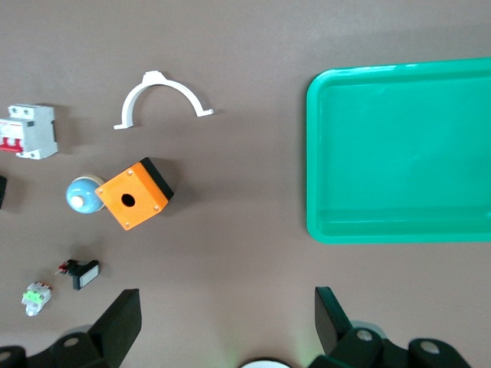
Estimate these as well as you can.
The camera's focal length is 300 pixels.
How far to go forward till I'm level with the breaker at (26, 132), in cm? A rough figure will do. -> 27
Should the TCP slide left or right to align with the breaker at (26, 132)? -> left
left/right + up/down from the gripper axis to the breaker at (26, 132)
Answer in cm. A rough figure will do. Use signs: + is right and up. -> (-30, 10)
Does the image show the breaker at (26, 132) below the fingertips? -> no
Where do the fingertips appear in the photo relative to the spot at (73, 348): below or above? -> above
